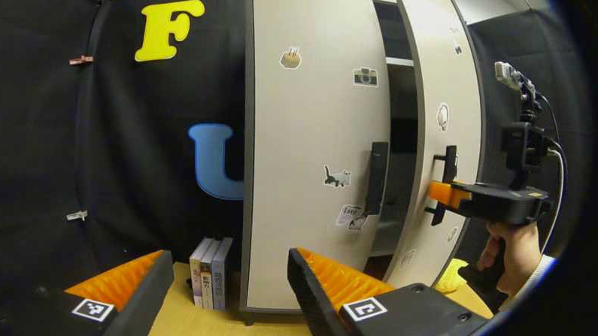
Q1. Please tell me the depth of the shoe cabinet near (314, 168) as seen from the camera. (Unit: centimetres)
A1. 44.8

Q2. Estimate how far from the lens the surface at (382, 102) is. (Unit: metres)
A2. 0.430

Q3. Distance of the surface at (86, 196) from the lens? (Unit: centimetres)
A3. 66.8

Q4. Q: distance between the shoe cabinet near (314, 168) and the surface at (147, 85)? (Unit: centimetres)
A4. 71.4

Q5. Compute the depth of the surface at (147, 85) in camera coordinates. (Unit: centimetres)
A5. 71.5

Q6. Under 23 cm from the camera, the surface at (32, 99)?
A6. no

